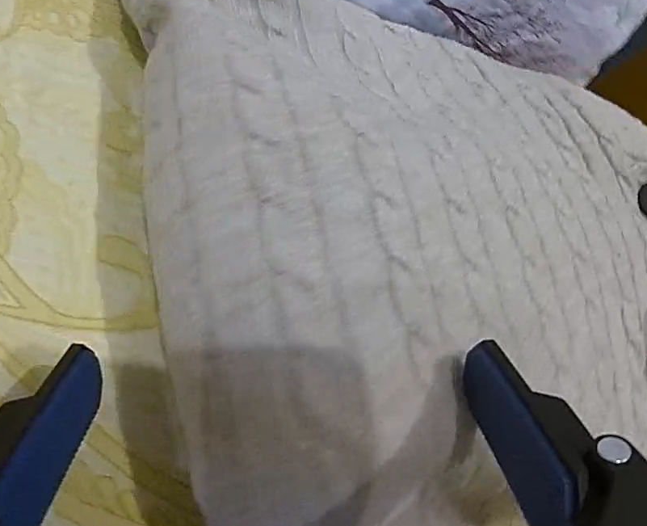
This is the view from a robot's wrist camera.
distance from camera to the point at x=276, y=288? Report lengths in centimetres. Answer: Roughly 11.8 centimetres.
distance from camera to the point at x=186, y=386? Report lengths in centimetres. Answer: Roughly 11.5 centimetres.
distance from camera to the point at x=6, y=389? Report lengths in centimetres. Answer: Roughly 10.4 centimetres.
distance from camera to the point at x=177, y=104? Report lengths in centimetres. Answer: Roughly 13.3 centimetres.
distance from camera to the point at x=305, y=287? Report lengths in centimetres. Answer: Roughly 12.0 centimetres.
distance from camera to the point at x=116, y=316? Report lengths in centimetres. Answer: Roughly 13.1 centimetres.
